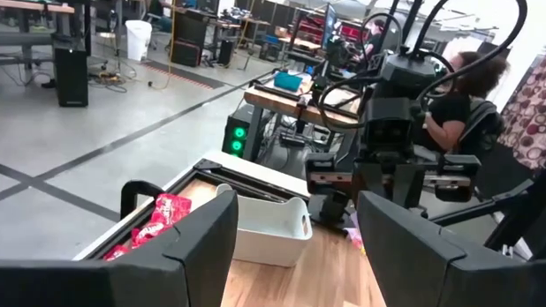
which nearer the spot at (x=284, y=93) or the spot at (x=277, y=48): the spot at (x=284, y=93)
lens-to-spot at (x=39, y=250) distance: 4.6 ft
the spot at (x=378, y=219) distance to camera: 0.3 ft
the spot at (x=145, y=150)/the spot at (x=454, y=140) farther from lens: the spot at (x=145, y=150)
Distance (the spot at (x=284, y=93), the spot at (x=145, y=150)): 4.6 ft
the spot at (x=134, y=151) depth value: 8.0 ft
